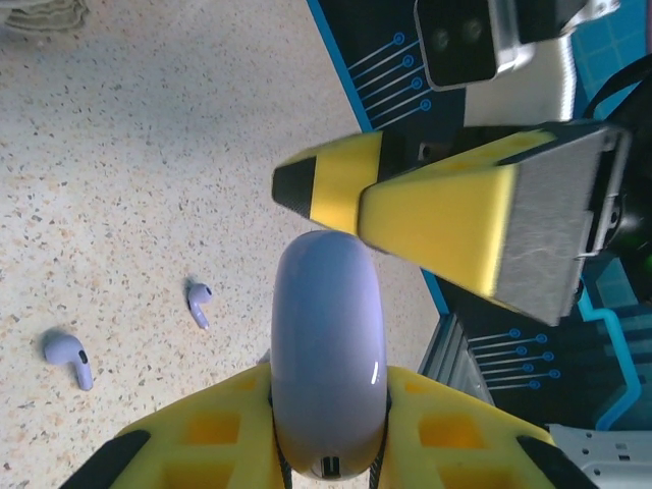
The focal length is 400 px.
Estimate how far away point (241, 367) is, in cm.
30.8
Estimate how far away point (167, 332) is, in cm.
26.6
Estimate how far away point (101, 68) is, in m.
0.280
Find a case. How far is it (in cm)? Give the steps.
Location: (326, 336)
Edge pixels: (270, 356), (385, 353)
Apparent size = √((385 − 270)² + (356 − 353)²) = 115 px
Actual size ≈ 2.0 cm
Depth = focal length × actual size / apparent size = 400 × 2.0 / 115 = 7.0 cm
